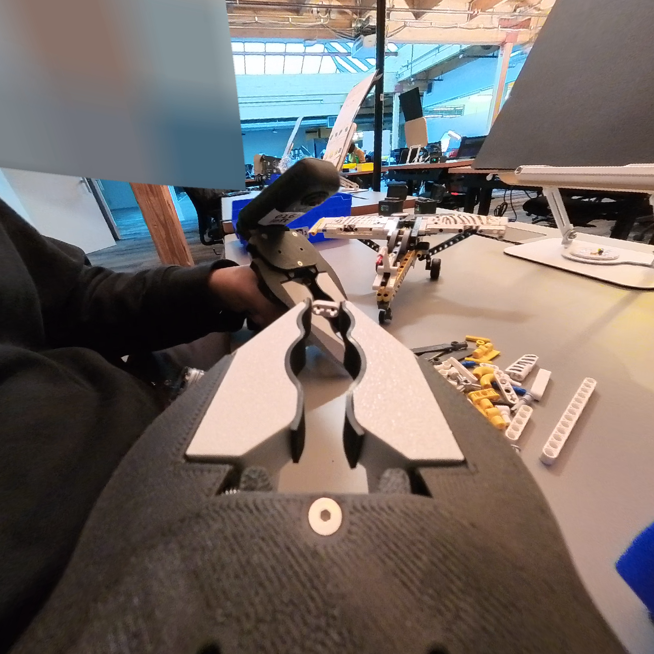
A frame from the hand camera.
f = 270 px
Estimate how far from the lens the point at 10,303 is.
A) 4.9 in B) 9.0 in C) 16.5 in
B
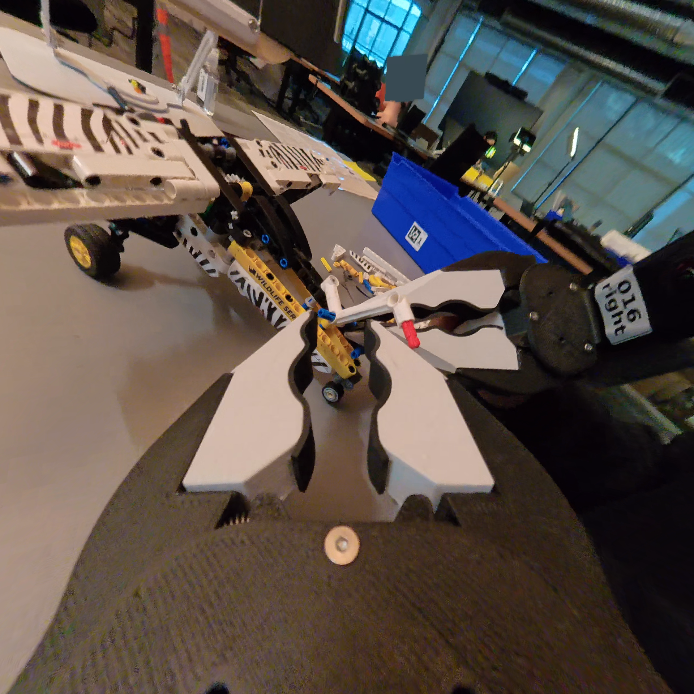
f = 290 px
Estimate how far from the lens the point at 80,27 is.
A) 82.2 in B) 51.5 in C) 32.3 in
B
